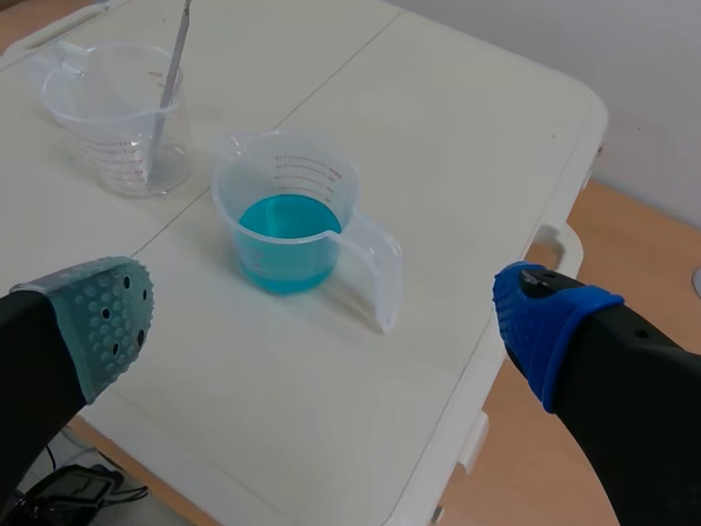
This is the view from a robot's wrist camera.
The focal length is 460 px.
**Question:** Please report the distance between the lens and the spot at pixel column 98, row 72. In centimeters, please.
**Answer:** 35.9 cm

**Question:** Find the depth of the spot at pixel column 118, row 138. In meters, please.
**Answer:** 0.325 m

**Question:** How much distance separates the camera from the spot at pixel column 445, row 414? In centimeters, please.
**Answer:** 31.5 cm

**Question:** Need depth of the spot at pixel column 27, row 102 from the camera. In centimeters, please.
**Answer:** 43.4 cm

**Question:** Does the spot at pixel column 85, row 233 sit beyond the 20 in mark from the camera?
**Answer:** No

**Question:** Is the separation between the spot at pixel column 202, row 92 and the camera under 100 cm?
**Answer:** Yes

